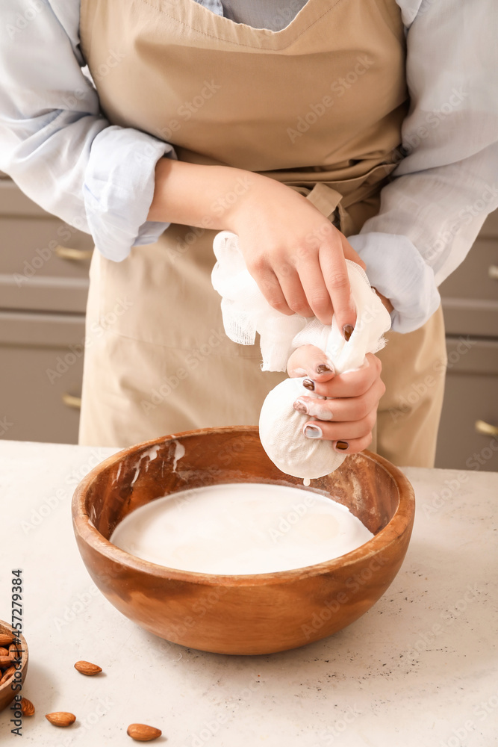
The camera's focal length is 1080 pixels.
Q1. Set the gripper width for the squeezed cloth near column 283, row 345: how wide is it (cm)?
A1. 11.5 centimeters.

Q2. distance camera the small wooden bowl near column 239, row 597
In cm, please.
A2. 79.0 centimeters.

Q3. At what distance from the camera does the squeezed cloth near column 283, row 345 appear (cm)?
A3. 100.5 centimeters.

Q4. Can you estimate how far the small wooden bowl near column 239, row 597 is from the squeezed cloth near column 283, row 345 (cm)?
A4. 28.9 centimeters.

